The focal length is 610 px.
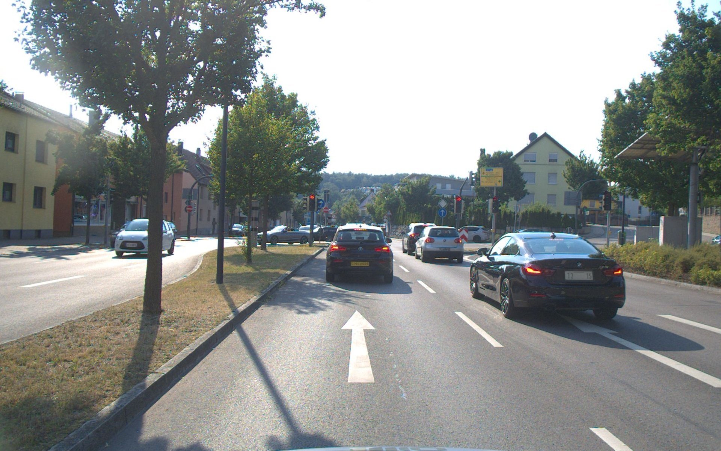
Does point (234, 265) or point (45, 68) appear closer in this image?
point (45, 68)

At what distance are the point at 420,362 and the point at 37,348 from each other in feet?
13.2

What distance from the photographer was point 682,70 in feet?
52.6

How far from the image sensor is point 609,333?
28.5 feet

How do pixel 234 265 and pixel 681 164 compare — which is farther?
pixel 681 164

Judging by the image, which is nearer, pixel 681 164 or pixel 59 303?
pixel 59 303

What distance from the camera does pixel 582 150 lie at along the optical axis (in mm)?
72426

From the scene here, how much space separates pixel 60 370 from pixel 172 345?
4.39ft

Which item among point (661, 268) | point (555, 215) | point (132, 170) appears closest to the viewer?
point (661, 268)

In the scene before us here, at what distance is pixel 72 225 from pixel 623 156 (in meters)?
36.5

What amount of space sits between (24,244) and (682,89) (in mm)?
31780

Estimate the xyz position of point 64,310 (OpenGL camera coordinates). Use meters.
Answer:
(-4.95, -1.38, -9.93)

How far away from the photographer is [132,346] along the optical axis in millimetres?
6521

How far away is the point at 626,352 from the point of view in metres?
7.39

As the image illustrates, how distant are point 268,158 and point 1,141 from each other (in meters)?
22.3

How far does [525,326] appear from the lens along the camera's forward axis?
923 cm

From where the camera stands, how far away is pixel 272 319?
9498mm

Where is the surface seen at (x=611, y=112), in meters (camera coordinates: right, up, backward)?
(10.58, 4.52, -26.21)

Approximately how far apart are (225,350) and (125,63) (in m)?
3.89

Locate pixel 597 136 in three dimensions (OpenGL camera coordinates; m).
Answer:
(10.15, 3.57, -26.65)

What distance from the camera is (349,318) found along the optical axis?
32.0 feet

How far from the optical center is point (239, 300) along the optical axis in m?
10.5

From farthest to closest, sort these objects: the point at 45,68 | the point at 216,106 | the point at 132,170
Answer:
the point at 132,170, the point at 216,106, the point at 45,68
